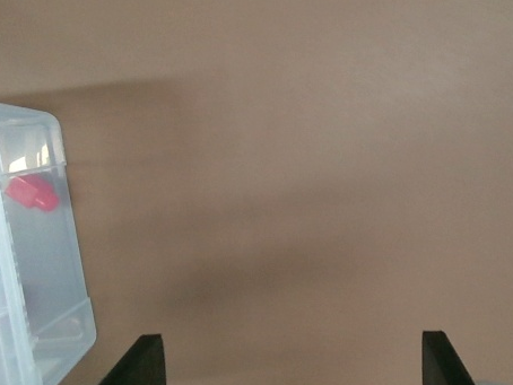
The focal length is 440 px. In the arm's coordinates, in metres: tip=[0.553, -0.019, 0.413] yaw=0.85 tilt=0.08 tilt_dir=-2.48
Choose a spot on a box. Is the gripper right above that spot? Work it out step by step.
Box: pixel (16, 269)
Where the gripper would land: (337, 195)
Error right in the picture ≈ -0.292 m
Error up in the picture ≈ -0.042 m
Picture right, in the arm's axes = (cos(yaw), sin(yaw)) = (cos(0.85), sin(0.85)) = (0.660, 0.751)
Picture up, in the arm's axes = (-sin(yaw), cos(yaw)) = (-0.751, 0.660)
Move = error right * picture right + error up * picture up = -0.292 * (0.660, 0.751) + (-0.042) * (-0.751, 0.660) = (-0.161, -0.247) m
Goal = tip + move = (0.553, -0.019) + (-0.161, -0.247) = (0.392, -0.266) m
Distance to move = sqrt((-0.161)^2 + (-0.247)^2) = 0.295 m
Lined up (within 0.02 m)? 0.295 >= 0.02, so no
